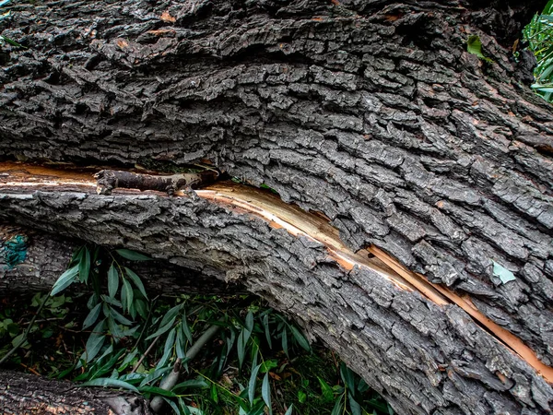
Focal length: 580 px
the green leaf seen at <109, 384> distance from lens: 39.9in
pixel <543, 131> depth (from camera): 28.3in
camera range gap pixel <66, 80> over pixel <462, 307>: 10.8in
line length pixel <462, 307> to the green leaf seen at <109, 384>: 24.8in
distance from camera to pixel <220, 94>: 34.0in
